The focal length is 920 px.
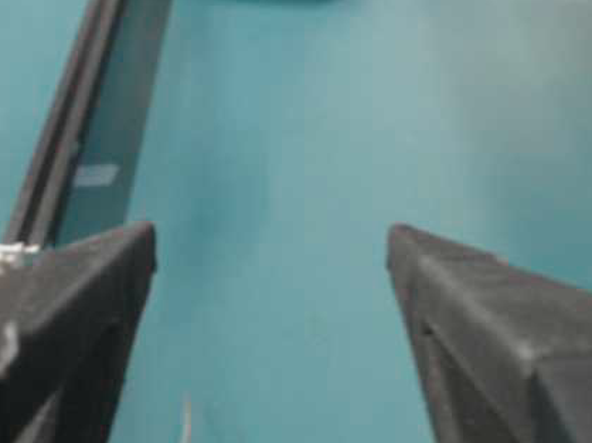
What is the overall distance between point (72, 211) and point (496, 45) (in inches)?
13.02

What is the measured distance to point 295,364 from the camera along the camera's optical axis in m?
0.423

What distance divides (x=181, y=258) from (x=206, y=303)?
0.112ft

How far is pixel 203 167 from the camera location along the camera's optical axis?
0.526 meters

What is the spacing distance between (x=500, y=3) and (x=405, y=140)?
20.5cm

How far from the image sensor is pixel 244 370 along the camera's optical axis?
0.418m

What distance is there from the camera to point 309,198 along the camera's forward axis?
512 mm

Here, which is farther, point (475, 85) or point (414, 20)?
point (414, 20)

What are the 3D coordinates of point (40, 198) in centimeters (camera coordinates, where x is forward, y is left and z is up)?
(44.5, 12.4, 1.1)

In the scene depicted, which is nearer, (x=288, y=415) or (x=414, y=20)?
(x=288, y=415)

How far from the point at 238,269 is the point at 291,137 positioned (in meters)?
0.117

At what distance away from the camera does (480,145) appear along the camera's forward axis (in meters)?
0.562

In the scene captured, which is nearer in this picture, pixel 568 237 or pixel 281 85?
pixel 568 237

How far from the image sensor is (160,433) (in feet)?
1.277

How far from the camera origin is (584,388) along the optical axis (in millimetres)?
79

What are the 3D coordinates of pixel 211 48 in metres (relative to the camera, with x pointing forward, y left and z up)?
(0.624, 0.057, 0.118)

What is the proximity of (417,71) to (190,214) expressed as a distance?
21.0 centimetres

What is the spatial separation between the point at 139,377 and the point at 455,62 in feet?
1.102

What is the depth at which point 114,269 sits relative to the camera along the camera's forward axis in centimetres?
12.3

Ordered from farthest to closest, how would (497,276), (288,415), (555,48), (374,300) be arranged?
(555,48)
(374,300)
(288,415)
(497,276)

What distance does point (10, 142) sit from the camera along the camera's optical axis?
53.0cm

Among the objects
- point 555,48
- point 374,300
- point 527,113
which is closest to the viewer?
point 374,300

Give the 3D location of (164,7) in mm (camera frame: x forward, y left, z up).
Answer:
(661, 95, 154)
